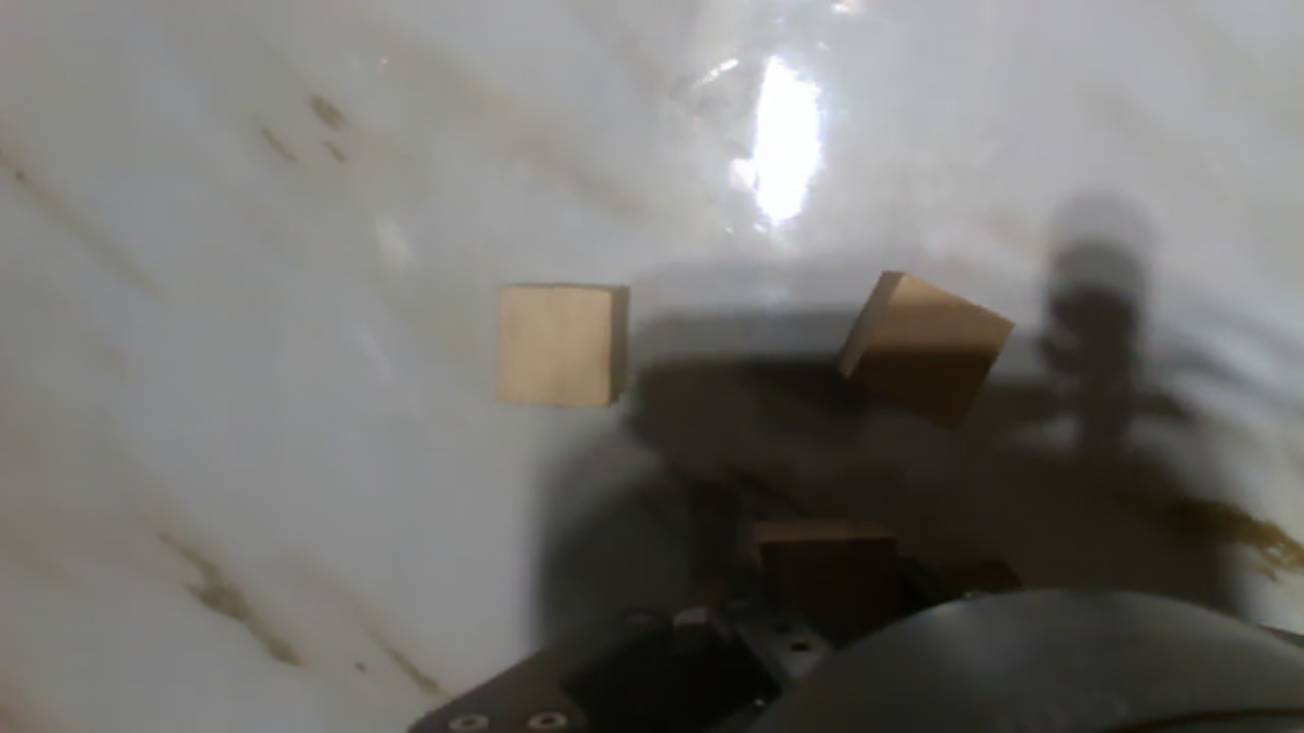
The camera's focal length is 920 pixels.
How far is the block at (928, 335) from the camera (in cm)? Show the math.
Actual size ≈ 2.9 cm
Opposite edges: (896, 401), (950, 293)
Size in pixels = √((950 - 896)² + (401 - 293)²) = 121 px
Distance = focal length · actual size / size in pixels = 920 · 2.9 / 121 = 22.0 cm
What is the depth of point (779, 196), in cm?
25.2
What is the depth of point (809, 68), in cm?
24.7
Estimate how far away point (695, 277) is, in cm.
25.6
